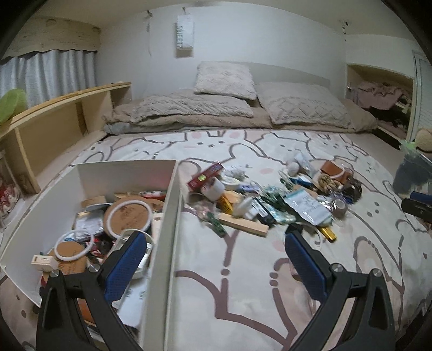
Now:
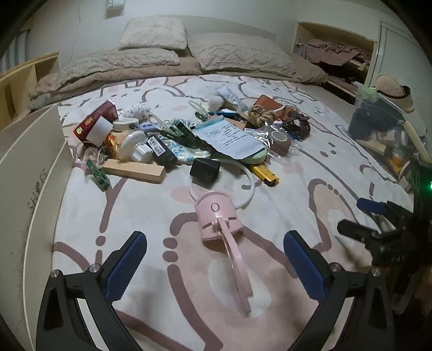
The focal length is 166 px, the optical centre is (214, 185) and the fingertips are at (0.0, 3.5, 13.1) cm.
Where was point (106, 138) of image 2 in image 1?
[220, 196]
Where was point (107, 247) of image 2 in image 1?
[231, 276]
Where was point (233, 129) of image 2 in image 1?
[311, 200]
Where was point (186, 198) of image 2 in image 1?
[282, 248]
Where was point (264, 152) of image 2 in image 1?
[330, 218]
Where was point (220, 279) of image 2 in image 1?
[300, 297]
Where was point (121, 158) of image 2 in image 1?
[235, 215]
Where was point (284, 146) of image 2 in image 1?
[342, 212]
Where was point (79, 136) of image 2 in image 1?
[193, 187]
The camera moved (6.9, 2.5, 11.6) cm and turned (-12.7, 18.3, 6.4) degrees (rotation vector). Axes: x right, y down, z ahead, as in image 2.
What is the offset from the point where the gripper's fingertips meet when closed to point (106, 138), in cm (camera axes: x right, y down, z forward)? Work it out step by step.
Same point in image 1: (220, 196)
Lens distortion: too large to triangulate
Estimated depth ≈ 21.1 cm
Right of the camera ≈ -16.7 cm
Down from the camera ≈ -7.2 cm
Offset = (right, down, depth) - fingertips = (-16.7, -7.2, 21.1) - (0.0, 3.5, 13.1) = (-16.7, -10.7, 8.0) cm
Between the fingers? no
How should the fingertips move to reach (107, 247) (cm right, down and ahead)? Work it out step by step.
Same point in image 1: (231, 276)
Lens distortion: too large to triangulate
Estimated depth ≈ 13.3 cm
Right of the camera ≈ -10.7 cm
Down from the camera ≈ 6.2 cm
Offset = (right, down, depth) - fingertips = (-10.7, 6.2, 13.3) - (0.0, 3.5, 13.1) = (-10.7, 2.7, 0.2) cm
Between the fingers? no
